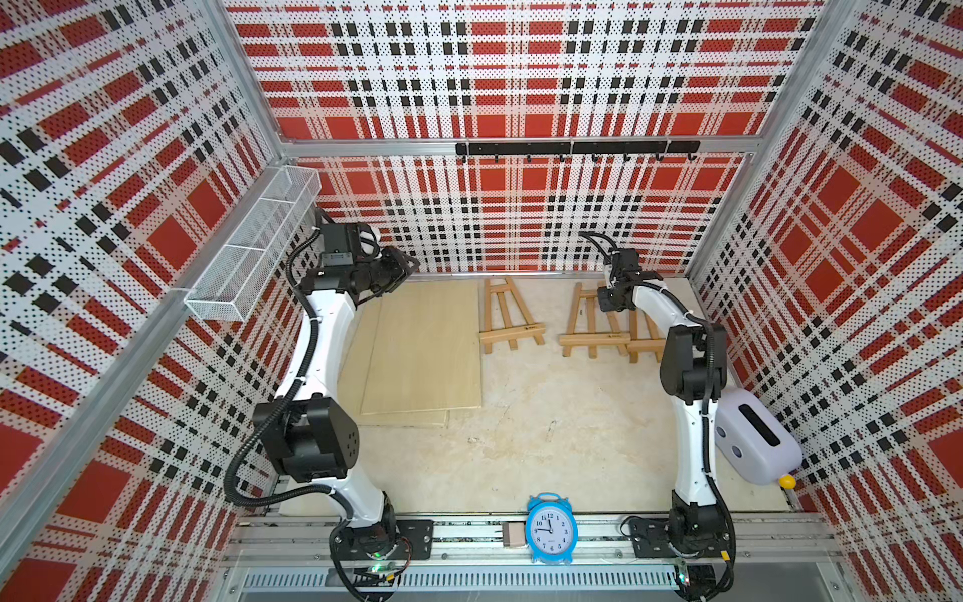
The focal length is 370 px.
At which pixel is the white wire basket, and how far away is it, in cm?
(228, 289), 69.4 cm
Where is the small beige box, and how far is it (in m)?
(513, 533), 0.742 m
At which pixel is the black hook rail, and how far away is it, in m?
(527, 151), 0.901 m
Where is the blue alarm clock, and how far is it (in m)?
(552, 525), 0.744 m
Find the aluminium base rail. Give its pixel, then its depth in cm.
(470, 564), 72.4 cm
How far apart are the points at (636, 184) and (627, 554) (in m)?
0.91
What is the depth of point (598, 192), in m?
1.05
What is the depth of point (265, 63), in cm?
78.6
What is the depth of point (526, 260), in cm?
127.0
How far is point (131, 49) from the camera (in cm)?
56.7
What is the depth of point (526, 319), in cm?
111.4
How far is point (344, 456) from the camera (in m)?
0.48
